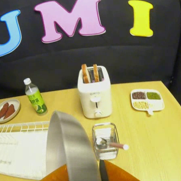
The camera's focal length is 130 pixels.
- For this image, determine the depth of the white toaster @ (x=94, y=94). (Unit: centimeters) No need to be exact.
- About 45 cm from the camera.
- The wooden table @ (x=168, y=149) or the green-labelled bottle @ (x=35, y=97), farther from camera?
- The green-labelled bottle is further away.
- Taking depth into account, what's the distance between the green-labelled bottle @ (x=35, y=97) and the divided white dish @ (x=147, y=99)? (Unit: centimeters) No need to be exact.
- My estimate is 49 cm.
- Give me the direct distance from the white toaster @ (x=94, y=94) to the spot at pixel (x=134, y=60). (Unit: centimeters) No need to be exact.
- Somewhere around 46 cm.
